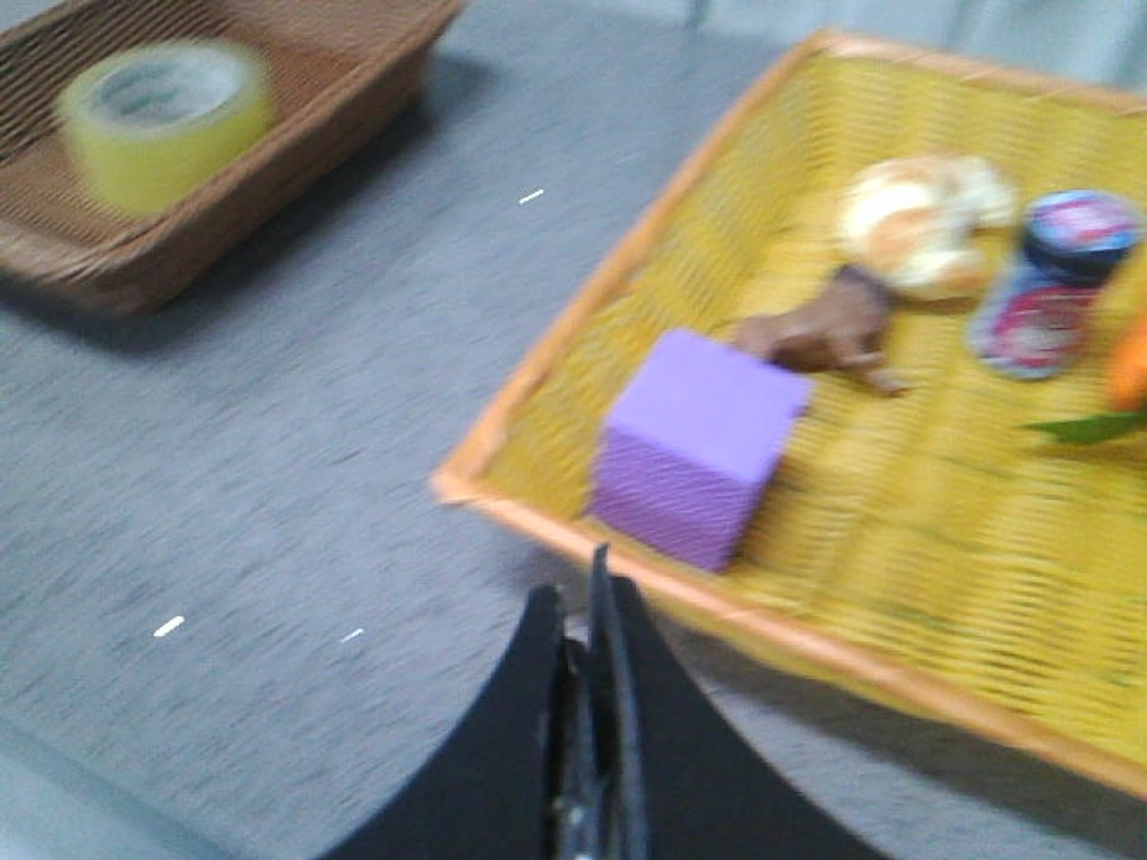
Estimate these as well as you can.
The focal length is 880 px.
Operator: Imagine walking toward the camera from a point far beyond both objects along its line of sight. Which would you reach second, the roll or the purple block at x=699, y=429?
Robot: the purple block
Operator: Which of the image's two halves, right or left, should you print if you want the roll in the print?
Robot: left
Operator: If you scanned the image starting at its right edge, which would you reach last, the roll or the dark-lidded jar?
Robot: the roll
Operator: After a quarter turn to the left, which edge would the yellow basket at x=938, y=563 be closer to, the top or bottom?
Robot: top
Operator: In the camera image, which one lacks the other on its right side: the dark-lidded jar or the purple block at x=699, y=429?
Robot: the dark-lidded jar
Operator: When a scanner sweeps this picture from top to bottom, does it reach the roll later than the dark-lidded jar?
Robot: no
